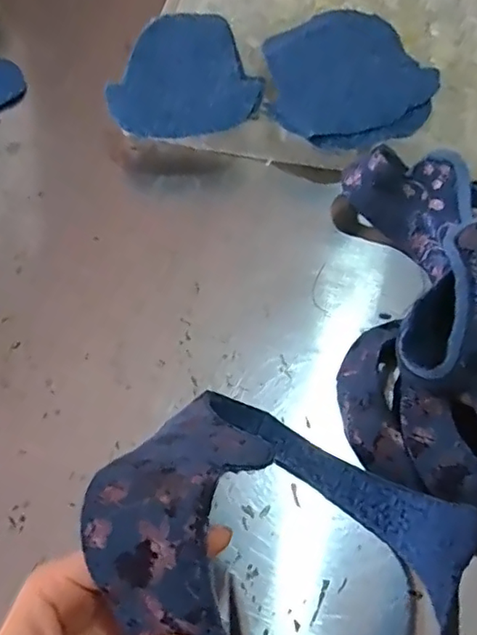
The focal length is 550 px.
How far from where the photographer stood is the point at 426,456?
338mm

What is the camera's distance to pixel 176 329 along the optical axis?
411 millimetres

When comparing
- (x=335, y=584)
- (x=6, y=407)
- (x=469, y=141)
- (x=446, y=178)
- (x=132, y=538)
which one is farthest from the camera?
(x=469, y=141)

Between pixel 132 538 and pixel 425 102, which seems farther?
pixel 425 102

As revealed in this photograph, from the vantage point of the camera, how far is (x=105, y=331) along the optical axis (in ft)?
1.355

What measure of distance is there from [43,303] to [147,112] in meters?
0.184

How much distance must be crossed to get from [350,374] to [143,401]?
145 millimetres

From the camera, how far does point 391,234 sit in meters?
0.444

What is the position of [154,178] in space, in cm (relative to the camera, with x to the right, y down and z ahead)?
(-7.6, -12.4, 50.3)

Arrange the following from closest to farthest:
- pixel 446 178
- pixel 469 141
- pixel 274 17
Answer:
pixel 446 178 → pixel 469 141 → pixel 274 17

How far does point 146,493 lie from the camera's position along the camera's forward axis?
213 millimetres

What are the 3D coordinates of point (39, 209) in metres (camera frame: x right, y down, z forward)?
(-0.172, -0.093, 0.478)

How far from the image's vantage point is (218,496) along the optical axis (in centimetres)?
34.1

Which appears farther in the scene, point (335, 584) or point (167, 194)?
point (167, 194)

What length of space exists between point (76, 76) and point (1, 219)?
10.67 inches

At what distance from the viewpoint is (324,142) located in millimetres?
466

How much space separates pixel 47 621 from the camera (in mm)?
198

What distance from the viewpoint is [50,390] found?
386mm

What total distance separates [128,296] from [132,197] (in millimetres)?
107

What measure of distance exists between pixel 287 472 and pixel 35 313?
22.6 cm

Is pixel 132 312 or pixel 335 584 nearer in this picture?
pixel 335 584

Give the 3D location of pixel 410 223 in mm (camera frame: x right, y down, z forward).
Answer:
(133, -72, 437)

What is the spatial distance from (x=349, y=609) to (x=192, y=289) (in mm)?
249
